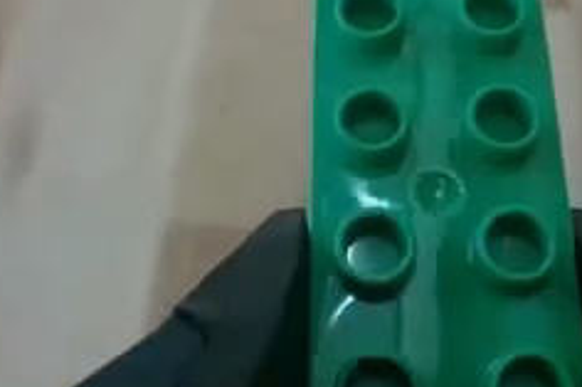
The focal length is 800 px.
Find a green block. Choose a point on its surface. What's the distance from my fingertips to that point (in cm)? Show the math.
Where the fingertips would meet: pixel (437, 256), depth ~ 11.0 cm
Green block: pixel (447, 343), depth ~ 8.4 cm
Ahead = object depth - fingertip depth = 8.4 - 11.0 = -2.6 cm
Right of the fingertips ~ -0.1 cm
Down from the fingertips ~ 0.5 cm
Distance = sqrt(ahead**2 + right**2 + down**2) = sqrt((-2.6)**2 + (-0.1)**2 + 0.5**2) = 2.6 cm
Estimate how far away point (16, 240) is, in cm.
15.2
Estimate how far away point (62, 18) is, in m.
0.174
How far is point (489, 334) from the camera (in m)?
0.085
